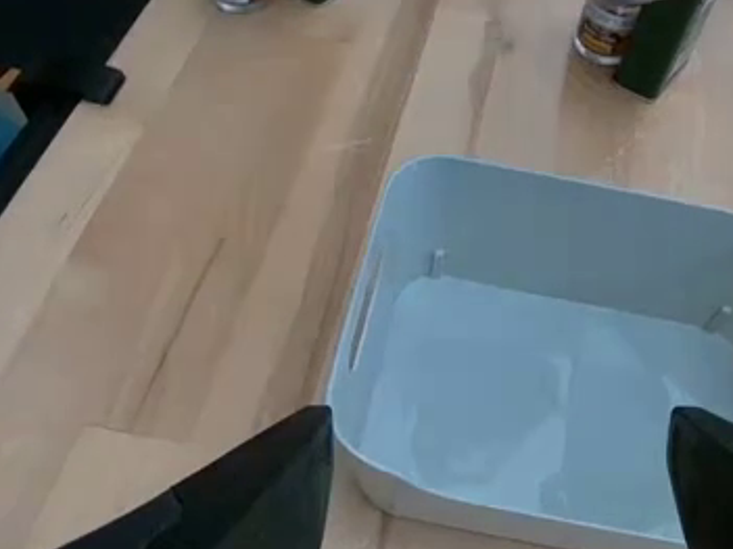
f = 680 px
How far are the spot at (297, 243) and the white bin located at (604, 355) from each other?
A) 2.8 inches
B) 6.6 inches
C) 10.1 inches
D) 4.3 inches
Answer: B)
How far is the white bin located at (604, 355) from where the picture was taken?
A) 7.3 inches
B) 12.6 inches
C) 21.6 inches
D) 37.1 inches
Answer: B)
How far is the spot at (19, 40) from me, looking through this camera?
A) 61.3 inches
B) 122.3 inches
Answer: A)
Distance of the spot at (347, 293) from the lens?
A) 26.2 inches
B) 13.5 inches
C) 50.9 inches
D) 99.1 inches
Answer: B)
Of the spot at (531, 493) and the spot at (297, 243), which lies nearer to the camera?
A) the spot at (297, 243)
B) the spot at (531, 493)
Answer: B)
